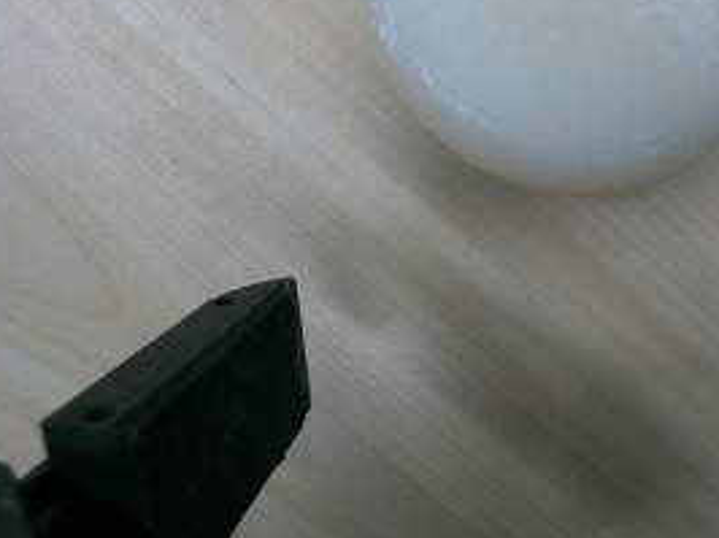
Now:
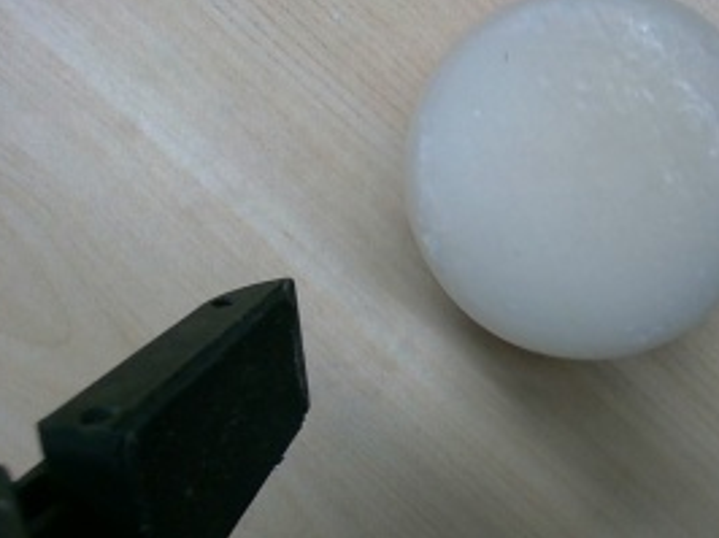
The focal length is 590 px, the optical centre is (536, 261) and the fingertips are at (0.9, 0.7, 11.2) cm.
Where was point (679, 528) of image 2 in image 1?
[692, 414]
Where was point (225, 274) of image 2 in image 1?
[162, 130]
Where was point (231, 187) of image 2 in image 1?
[160, 24]
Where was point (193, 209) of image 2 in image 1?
[117, 52]
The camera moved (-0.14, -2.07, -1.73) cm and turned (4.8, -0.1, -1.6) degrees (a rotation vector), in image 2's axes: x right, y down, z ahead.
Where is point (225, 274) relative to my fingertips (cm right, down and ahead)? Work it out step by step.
Same point in image 1: (162, 130)
Lens distortion: small
Corrected for the turn = (162, 130) rotated by (-4.8, 0.1, 1.6) degrees = (172, 171)
Parallax in y = 171 − 274 = -103 px
Pixels from centre = 171 − 261 = -90 px
Depth = (focal length × move down − pixels from centre × move ahead) ÷ parallax = (590 × (-2.07) − (-90) × (-1.73)) ÷ (-103) = (-1221.3 − 155.7) ÷ (-103) = -1377 ÷ (-103) = 13.4 cm
Right of the camera = (x − centre x) × depth ÷ focal length = (225 − 536) × 13.4 ÷ 590 = -7.1 cm
Down from the camera = (y − centre y) × depth ÷ focal length = (274 − 261) × 13.4 ÷ 590 = 0.3 cm
Offset = (right, down, depth) − fingertips = (-7.1, 0.3, 13.4) − (0.9, 0.7, 11.2) = (-8.0, -0.4, 2.2) cm
Would closing now pinch that exact spot? no
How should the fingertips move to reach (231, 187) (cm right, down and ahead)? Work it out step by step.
Same point in image 1: (160, 24)
Lens distortion: small
Corrected for the turn = (160, 24) rotated by (-4.8, 0.1, 1.6) degrees = (179, 70)
Parallax in y = 70 − 187 = -117 px
Pixels from centre = 70 − 261 = -191 px
Depth = (focal length × move down − pixels from centre × move ahead) ÷ parallax = (590 × (-2.07) − (-191) × (-1.73)) ÷ (-117) = (-1221.3 − 330.43) ÷ (-117) = -1551.73 ÷ (-117) = 13.3 cm
Right of the camera = (x − centre x) × depth ÷ focal length = (231 − 536) × 13.3 ÷ 590 = -6.9 cm
Down from the camera = (y − centre y) × depth ÷ focal length = (187 − 261) × 13.3 ÷ 590 = -1.7 cm
Offset = (right, down, depth) − fingertips = (-6.9, -1.7, 13.3) − (0.9, 0.7, 11.2) = (-7.8, -2.4, 2.1) cm
Would closing now pinch that exact spot? no
